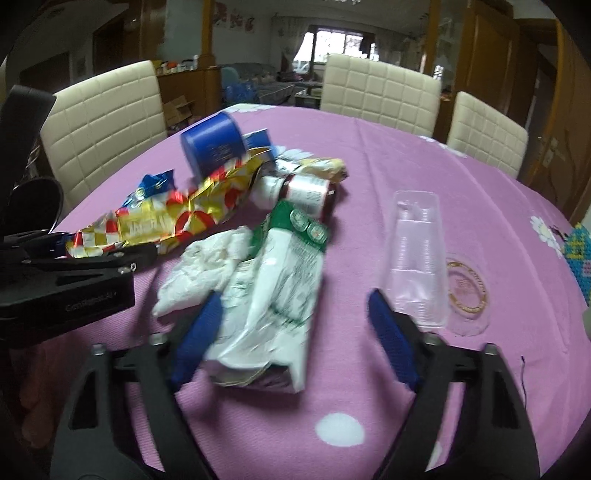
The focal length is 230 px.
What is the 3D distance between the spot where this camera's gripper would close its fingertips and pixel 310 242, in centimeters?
3.5

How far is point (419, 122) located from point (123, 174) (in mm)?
836

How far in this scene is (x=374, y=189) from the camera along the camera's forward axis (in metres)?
0.279

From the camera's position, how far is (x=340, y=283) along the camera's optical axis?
0.562ft

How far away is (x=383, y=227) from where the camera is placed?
22.5 cm

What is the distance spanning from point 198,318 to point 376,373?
0.366 ft

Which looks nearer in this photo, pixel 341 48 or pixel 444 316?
pixel 444 316

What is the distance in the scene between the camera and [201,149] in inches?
7.66

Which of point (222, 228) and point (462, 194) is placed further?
point (462, 194)

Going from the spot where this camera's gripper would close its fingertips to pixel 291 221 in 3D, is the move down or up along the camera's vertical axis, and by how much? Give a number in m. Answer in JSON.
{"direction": "up", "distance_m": 0.046}

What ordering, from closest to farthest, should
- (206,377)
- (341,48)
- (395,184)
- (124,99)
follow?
(206,377) → (395,184) → (124,99) → (341,48)

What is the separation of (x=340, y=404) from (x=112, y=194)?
0.344m

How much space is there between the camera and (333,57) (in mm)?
566

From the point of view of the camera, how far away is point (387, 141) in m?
0.441

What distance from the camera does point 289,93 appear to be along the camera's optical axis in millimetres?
4000

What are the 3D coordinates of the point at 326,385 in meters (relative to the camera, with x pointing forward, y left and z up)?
(0.114, -0.019, -0.088)

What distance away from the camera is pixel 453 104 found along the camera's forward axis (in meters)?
1.352

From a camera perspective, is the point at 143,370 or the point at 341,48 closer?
the point at 143,370

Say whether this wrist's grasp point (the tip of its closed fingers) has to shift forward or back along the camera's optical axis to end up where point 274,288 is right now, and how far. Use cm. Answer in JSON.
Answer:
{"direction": "back", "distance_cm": 2.5}

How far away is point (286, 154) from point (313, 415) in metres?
0.327

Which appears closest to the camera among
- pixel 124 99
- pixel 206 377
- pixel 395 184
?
pixel 206 377

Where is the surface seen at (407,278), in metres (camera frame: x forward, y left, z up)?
(0.169, -0.092, -0.033)

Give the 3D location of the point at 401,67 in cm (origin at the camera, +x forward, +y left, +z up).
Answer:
(54.9, -35.8, 57.4)

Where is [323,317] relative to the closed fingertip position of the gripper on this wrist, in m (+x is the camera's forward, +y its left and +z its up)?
(0.020, -0.018, -0.018)

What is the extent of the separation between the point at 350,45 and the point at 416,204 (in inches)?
238.38

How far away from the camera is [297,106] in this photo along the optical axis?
121.59 inches

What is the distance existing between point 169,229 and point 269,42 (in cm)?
624.0
